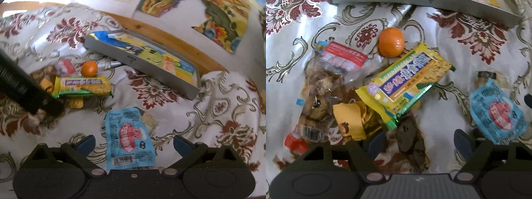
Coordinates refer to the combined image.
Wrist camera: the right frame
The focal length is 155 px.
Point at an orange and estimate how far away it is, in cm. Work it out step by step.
Location: (391, 42)
Opposite edges: (377, 42), (404, 42)
Apparent size = 404 - 377 = 27 px
Physical size ≈ 3.2 cm
Depth = focal length * physical size / apparent size = 155 * 3.2 / 27 = 18.4 cm
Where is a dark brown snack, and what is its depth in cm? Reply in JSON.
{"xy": [408, 135], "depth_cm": 15.1}
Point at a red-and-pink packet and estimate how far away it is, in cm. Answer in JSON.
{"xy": [343, 54], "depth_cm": 16.9}
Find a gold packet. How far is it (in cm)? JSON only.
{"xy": [349, 122], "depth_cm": 14.3}
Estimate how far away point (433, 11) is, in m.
0.223
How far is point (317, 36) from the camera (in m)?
0.187
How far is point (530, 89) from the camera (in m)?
0.218
